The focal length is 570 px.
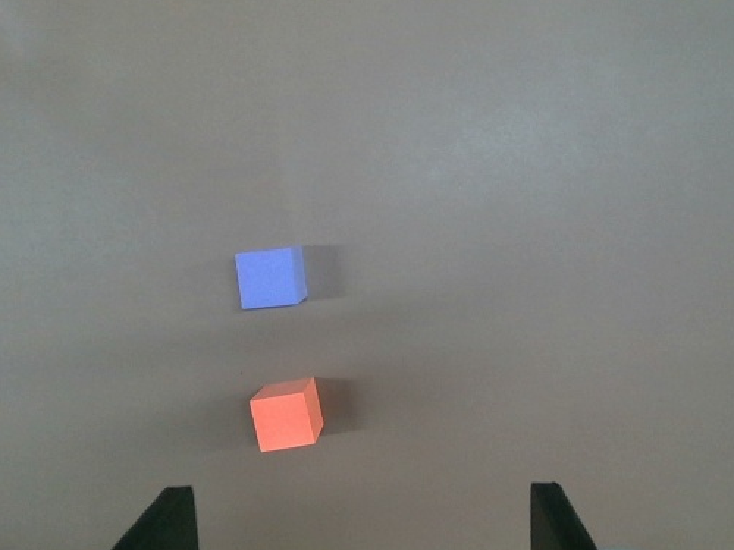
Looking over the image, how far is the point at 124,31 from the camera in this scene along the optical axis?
66.2 cm

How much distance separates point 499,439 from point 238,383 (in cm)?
32.2

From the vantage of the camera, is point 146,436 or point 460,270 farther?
point 146,436

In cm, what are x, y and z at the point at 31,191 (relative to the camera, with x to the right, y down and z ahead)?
(-39.6, -9.9, 69.5)

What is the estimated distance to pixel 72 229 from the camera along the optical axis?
695 millimetres

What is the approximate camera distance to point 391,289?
66.3 centimetres

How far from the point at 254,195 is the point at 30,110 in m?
0.281

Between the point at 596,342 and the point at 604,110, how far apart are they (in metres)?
0.263

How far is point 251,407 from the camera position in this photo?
2.075 feet

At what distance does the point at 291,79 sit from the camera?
649 mm

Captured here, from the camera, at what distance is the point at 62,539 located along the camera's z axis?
0.743 metres

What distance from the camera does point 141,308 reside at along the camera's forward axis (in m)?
0.698

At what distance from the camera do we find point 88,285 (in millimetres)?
701

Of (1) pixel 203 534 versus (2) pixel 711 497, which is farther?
(1) pixel 203 534

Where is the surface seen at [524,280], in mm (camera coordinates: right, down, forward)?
(182, 7, 646)

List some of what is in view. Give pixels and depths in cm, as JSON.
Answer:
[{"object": "orange block", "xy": [285, 417], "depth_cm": 62.7}]

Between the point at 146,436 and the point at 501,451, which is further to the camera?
the point at 146,436

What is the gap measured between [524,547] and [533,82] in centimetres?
55.5
